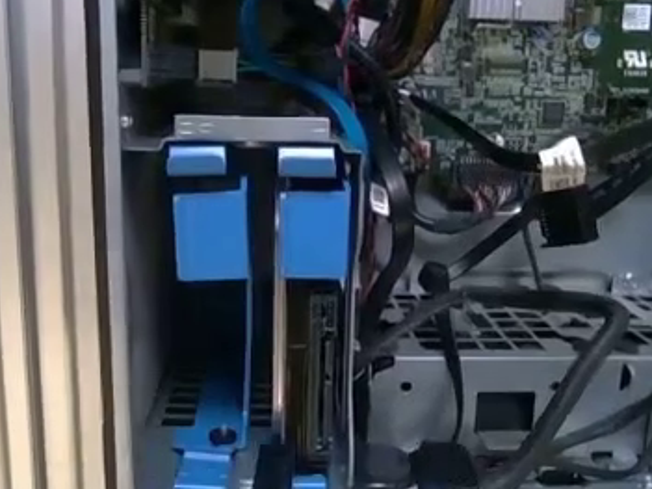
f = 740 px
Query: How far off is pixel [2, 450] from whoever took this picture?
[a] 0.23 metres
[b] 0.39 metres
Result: b
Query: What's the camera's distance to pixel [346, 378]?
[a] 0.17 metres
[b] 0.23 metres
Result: b
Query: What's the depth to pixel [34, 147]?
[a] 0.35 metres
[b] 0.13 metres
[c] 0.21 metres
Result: a
